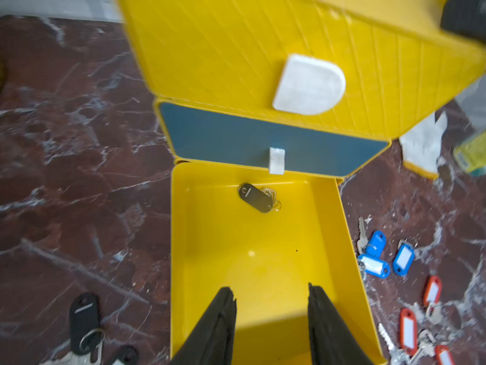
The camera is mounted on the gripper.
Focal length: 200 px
End effector frame, image vertical: up or down toward the black tag @ 84,313?
=> down
The silver key @ 361,242: nearer than 9.9 cm to the end effector's fingertips?
=> no
Is the black tag @ 84,313 sitting left or right of the fingertips?
=> left
How deep is the black tag @ 84,313 relative to the fingertips, in the gripper's pointing direction?
=> 5.9 cm
